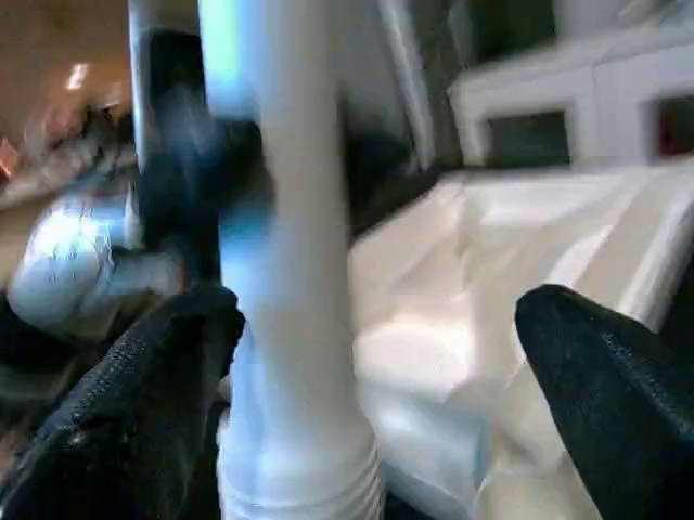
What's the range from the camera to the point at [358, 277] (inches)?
about 20.5 inches

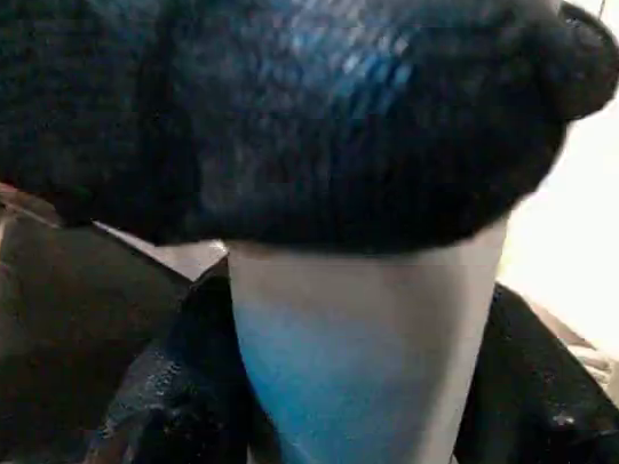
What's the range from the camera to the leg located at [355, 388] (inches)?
about 2.5 inches

